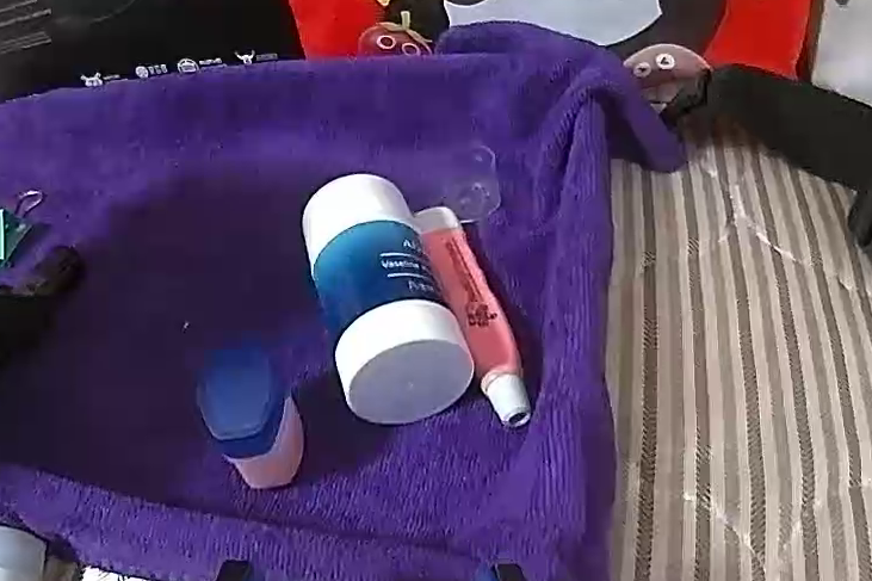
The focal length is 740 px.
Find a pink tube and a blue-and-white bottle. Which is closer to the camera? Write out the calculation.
Pink tube: pixel (476, 303), depth ≈ 21.5 cm
Blue-and-white bottle: pixel (388, 295), depth ≈ 19.2 cm
Depths: 19.2 < 21.5
Closer to the camera: blue-and-white bottle
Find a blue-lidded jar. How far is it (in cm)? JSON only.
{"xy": [252, 414], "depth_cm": 18.1}
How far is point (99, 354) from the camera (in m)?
0.252
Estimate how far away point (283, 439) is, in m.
0.189
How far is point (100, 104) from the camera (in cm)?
31.5
